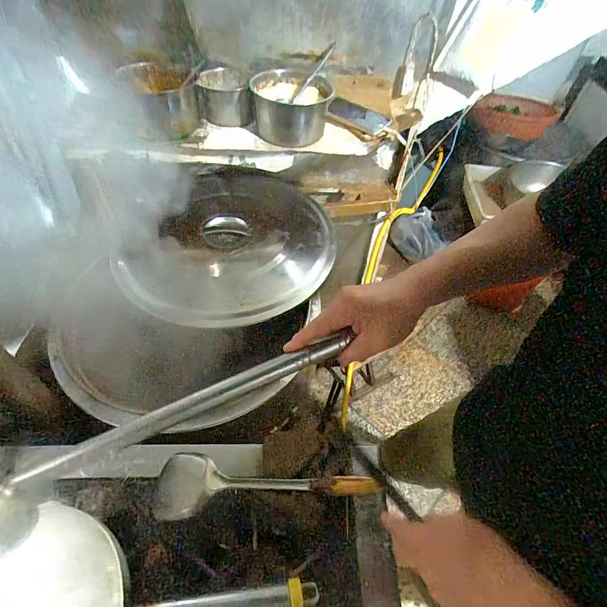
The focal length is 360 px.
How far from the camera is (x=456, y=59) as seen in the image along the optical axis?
31.52 inches

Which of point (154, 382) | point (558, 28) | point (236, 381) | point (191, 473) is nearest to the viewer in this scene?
point (236, 381)

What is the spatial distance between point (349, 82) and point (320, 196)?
0.312 metres

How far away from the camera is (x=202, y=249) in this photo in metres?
0.854

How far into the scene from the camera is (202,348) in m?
0.705

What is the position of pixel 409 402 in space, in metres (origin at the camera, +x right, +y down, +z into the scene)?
(0.436, 0.407, 1.478)

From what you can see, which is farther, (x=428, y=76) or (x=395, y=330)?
(x=428, y=76)

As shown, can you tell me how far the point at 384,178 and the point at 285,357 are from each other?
0.786m

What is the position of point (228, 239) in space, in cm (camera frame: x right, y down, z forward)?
(-17.9, -15.2, 85.4)

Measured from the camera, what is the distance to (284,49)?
777 millimetres

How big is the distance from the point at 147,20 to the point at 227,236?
1.400 ft

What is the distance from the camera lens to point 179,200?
943 mm

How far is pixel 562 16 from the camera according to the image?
74.8 cm

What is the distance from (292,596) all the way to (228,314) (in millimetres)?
464

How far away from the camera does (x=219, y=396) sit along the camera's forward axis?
39.9 centimetres

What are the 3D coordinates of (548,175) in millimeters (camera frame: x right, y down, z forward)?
(1020, -533, 1498)

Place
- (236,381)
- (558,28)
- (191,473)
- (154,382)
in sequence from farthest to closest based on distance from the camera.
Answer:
(558,28) > (154,382) > (191,473) > (236,381)

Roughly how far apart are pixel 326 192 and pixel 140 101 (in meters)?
0.541

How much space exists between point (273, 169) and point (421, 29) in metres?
0.422

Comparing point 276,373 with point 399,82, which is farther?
point 399,82

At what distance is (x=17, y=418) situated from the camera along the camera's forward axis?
588mm

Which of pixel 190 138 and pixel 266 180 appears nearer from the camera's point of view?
pixel 190 138

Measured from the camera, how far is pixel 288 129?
0.729 metres
